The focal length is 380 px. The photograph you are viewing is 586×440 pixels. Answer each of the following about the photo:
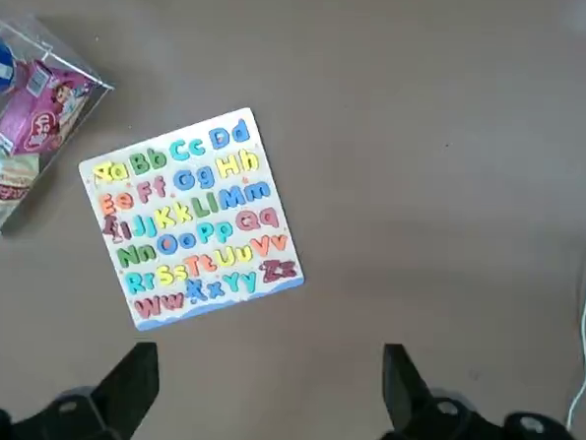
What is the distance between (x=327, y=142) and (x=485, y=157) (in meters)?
0.256

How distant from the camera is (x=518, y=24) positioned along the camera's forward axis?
594 mm

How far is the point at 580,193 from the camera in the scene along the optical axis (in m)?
0.620

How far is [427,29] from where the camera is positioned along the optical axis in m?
0.596

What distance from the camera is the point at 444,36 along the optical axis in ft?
1.959

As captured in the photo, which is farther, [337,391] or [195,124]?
[337,391]

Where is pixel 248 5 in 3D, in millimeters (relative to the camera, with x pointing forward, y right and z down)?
(596, -69, -334)

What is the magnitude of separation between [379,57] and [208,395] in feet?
2.091

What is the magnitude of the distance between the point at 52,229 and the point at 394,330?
0.603 m

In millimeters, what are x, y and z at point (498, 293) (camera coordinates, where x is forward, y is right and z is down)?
(640, 348, 125)

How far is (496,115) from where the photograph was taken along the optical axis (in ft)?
1.998

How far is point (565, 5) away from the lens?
1.936 ft

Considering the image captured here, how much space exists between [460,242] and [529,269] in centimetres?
12.7

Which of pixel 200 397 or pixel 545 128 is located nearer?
pixel 545 128

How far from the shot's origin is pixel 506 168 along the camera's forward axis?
618 mm

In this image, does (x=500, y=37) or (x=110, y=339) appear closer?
(x=500, y=37)

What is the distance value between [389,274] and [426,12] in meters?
0.419

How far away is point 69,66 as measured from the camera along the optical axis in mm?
524

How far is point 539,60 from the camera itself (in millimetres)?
599

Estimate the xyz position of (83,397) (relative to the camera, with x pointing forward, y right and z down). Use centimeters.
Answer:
(9.9, -5.5, 4.7)

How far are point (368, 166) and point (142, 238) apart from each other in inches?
15.45
